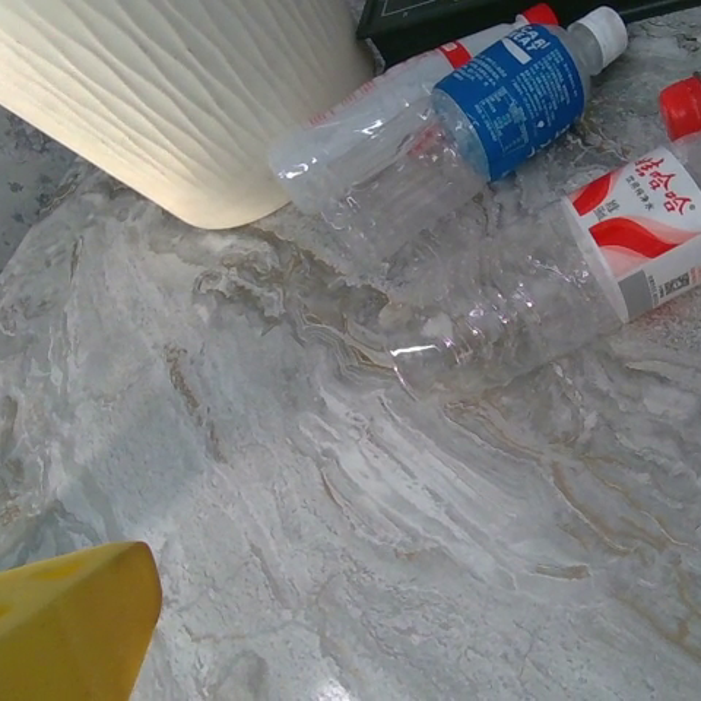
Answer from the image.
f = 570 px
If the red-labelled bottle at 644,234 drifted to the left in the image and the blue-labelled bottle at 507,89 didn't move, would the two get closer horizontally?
yes

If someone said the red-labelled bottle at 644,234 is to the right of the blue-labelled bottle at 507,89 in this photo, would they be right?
yes

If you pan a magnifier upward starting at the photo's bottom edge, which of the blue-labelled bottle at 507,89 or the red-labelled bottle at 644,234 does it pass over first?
the red-labelled bottle

